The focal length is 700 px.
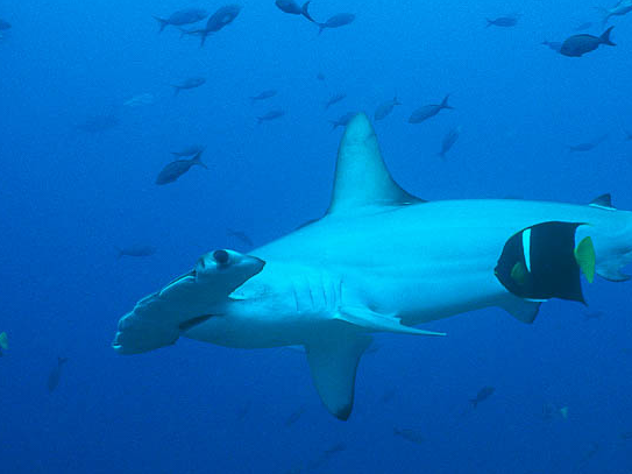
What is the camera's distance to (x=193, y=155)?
8.44 m

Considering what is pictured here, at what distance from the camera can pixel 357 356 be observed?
146 inches

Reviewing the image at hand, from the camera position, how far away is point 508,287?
1.88m

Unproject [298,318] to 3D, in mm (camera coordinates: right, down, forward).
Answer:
(-69, 343, 2952)

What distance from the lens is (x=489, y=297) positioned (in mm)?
3353

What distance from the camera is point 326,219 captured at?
353 centimetres

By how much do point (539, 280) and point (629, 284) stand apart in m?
41.9

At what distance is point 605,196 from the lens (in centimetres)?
374

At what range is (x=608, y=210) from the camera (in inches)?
140

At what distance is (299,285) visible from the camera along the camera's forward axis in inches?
116

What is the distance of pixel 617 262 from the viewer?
135 inches

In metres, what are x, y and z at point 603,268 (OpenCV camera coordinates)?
(1.46, 0.16, 3.40)

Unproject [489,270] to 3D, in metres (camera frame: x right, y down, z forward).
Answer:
(0.82, 0.16, 3.24)
